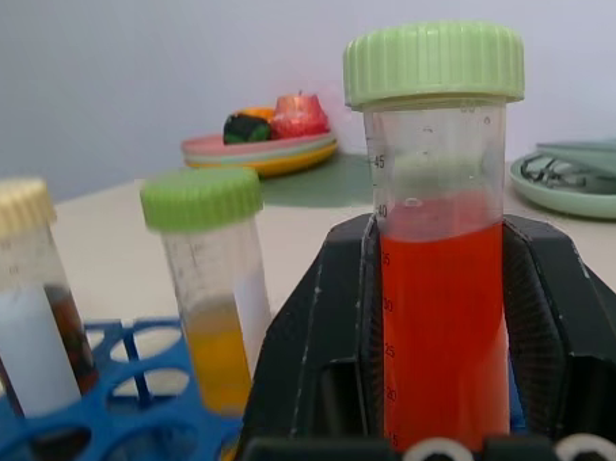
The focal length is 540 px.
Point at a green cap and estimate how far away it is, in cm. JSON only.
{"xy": [432, 58], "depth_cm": 7.9}
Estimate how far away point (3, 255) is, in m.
0.15
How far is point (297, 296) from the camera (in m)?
0.08
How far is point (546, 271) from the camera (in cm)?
7.9
